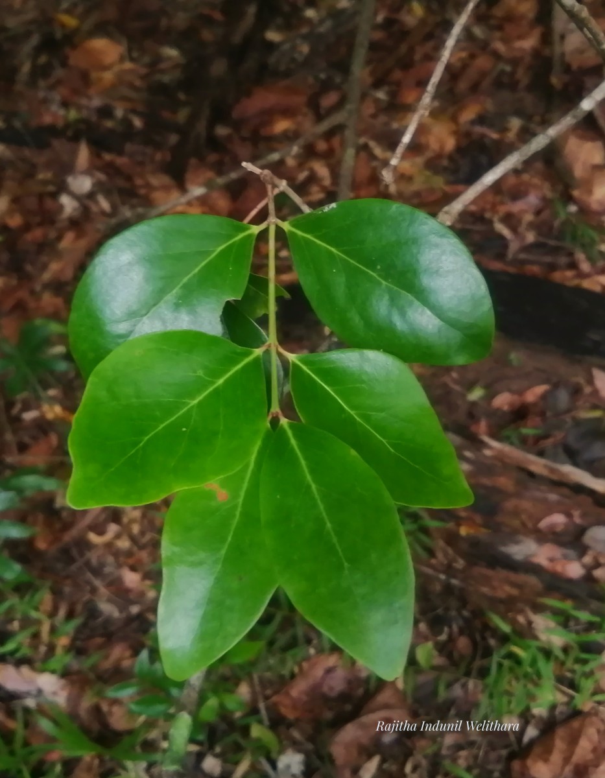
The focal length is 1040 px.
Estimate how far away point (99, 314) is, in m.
0.334
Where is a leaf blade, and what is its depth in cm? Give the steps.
Position in the image: (338, 545)
Edges: (286, 424), (396, 676)
Size in pixels = √((396 - 286)² + (676 - 424)²) = 275 px
Physical size ≈ 8.5 cm
Distance from the camera = focal length × physical size / size in pixels = 1040 × 8.5 / 275 = 32.1 cm
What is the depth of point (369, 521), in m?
0.322
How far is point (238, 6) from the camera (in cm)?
78.1
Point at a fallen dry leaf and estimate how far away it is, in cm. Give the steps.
Position in the image: (320, 688)
Edges: (277, 708), (364, 668)
Size in pixels = √((364 - 277)² + (708 - 668)²) = 96 px
Physical size ≈ 5.6 cm
Distance from the camera = focal length × physical size / size in pixels = 1040 × 5.6 / 96 = 60.7 cm
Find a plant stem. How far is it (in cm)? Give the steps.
Position in the image: (272, 295)
Edges: (268, 171), (274, 413)
Size in pixels = √((274 - 268)² + (413 - 171)²) = 242 px
Physical size ≈ 8.0 cm
Distance from the camera = focal length × physical size / size in pixels = 1040 × 8.0 / 242 = 34.4 cm
